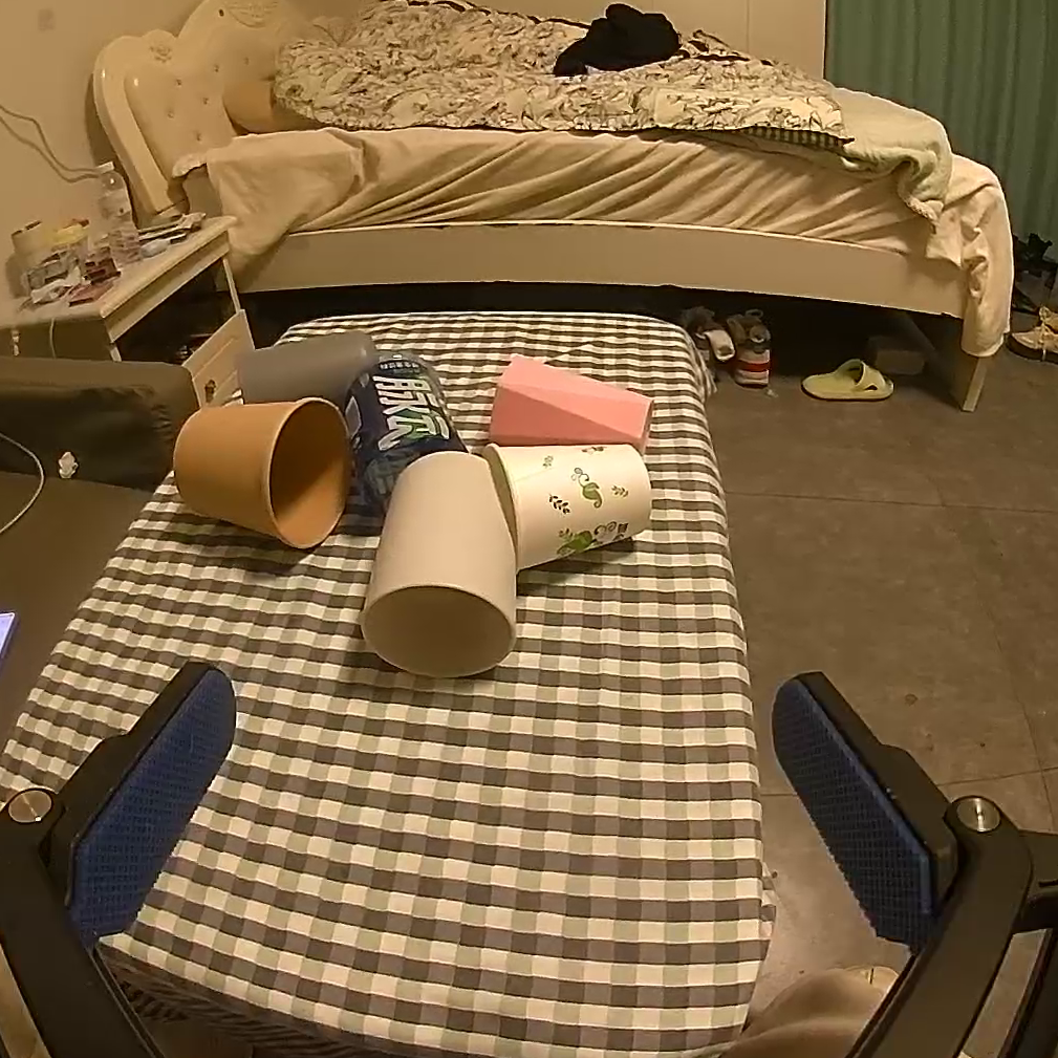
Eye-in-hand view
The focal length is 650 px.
How does the plain white cup at pixel (440, 591) compare with the pink block at pixel (545, 402) in distance from the camera? Answer farther or closer.
Closer

To put the pink block at pixel (545, 402) where the brown cup at pixel (265, 468) is, should it go right or left in the photo?
Left

The brown cup at pixel (265, 468): which way does the plain white cup at pixel (440, 591) have to move to get there, right or left?
Left

